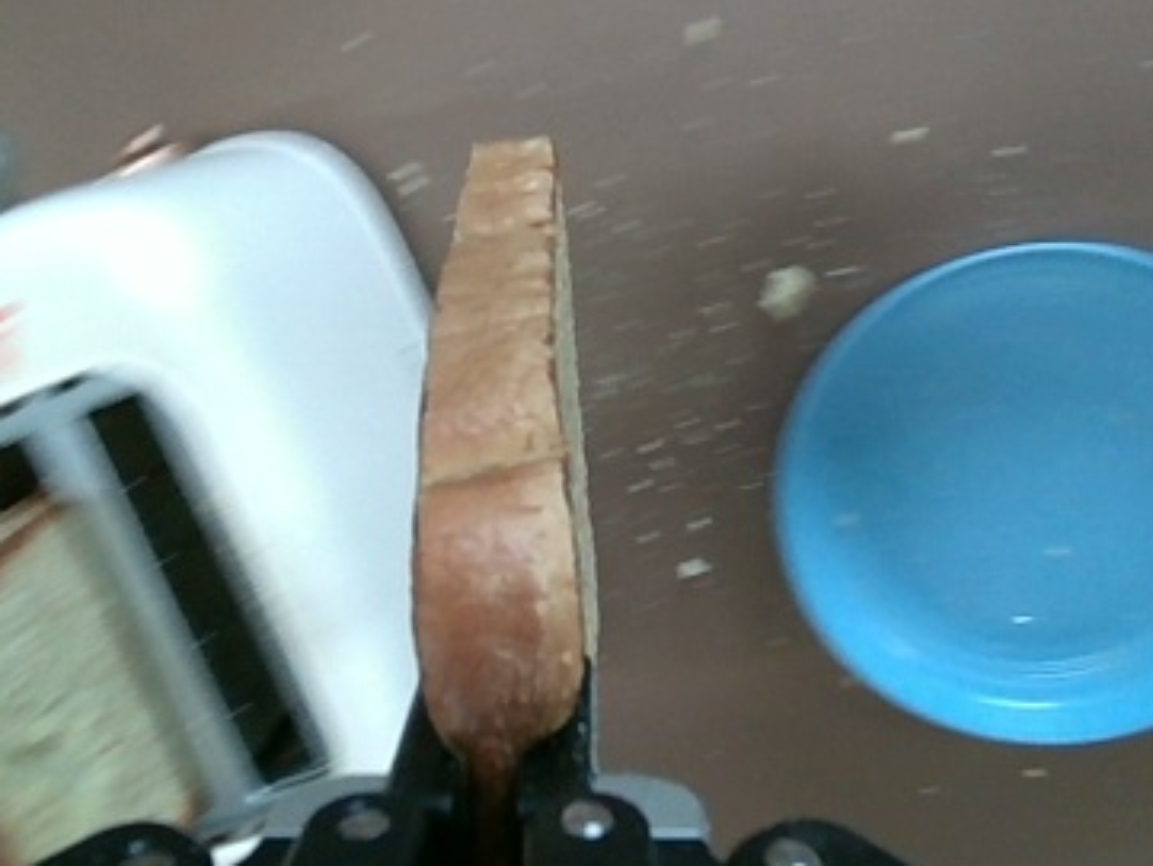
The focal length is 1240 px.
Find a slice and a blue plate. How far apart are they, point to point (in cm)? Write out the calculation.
Slice: pixel (43, 739), depth ~ 32.9 cm
Blue plate: pixel (1058, 464), depth ~ 47.4 cm
Difference in the image plane ~ 33.1 cm
Depth difference = 47.4 - 32.9 = 14.5 cm
Total distance = sqrt(difference in the image plane**2 + depth difference**2) = sqrt(33.1**2 + 14.5**2) = 36.1 cm
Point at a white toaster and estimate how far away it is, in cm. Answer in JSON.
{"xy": [177, 346], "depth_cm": 34.6}
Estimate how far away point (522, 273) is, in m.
0.175
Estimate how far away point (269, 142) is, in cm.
46.9
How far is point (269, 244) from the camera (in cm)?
39.8
